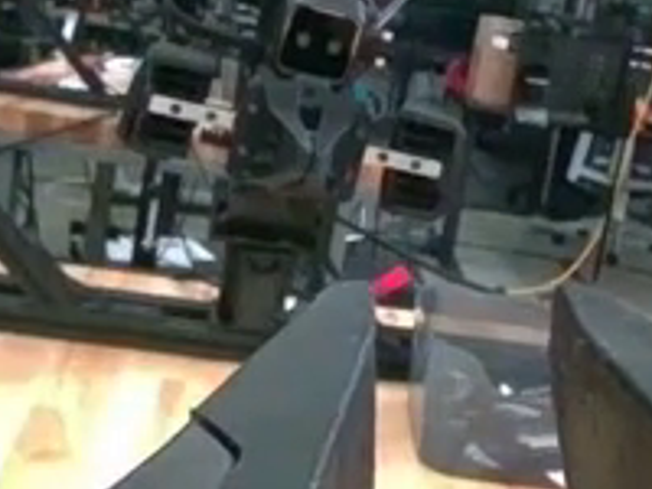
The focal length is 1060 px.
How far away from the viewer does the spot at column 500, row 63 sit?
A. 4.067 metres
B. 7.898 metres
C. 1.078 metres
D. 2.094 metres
A
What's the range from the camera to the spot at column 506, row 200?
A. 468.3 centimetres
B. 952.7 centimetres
A
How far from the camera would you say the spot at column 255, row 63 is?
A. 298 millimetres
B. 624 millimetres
B
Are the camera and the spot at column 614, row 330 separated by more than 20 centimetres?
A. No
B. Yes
A
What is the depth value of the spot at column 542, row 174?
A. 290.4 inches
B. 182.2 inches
B
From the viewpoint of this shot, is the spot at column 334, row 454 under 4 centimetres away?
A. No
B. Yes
A
